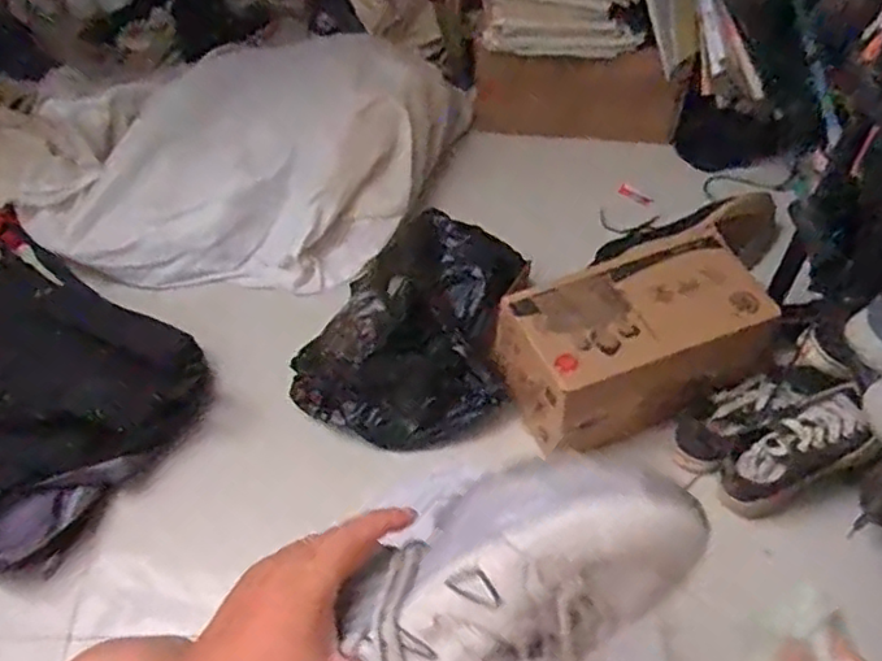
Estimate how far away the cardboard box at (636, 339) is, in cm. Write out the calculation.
Endpoints: (510, 396), (770, 298)
Physical size: about 35.6 cm
Size in pixels = sqrt((770 - 510)^2 + (396 - 298)^2) = 278 px
Focal length: about 760 px
Depth = focal length * physical size / size in pixels = 760 * 35.6 / 278 = 97.3 cm
